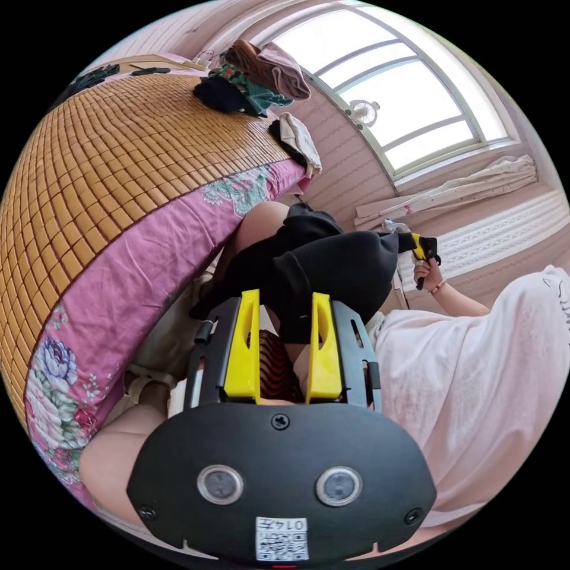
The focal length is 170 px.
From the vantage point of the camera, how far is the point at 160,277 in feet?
0.744

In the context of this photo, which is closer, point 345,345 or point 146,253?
point 345,345

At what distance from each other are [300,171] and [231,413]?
93.7 centimetres

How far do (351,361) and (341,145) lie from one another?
1.966m

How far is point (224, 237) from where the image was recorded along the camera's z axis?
36.0 centimetres

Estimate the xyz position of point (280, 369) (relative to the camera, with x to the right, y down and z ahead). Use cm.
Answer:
(-1.2, 16.1, 32.1)

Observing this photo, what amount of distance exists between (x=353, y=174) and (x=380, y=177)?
0.289 meters

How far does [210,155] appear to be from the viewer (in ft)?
1.084

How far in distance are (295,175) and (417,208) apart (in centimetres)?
137.7

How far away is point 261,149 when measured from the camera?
513 millimetres

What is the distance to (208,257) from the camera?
330mm

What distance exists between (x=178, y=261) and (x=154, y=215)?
9.5 cm

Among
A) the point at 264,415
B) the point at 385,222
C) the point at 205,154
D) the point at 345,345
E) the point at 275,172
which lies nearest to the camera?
the point at 264,415

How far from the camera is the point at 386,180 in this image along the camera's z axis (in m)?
1.348

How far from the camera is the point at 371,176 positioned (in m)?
1.379

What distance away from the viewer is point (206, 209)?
30.3cm

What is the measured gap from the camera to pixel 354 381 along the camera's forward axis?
0.210 feet

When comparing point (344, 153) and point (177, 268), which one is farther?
point (344, 153)

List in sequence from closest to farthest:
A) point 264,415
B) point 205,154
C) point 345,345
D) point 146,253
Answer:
1. point 264,415
2. point 345,345
3. point 146,253
4. point 205,154

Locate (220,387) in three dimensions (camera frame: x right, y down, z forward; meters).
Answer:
(-0.028, 0.040, 0.060)

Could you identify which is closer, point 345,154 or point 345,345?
point 345,345

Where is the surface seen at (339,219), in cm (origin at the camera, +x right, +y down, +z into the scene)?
(65.2, -86.4, 188.1)

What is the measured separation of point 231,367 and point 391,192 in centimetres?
209.1
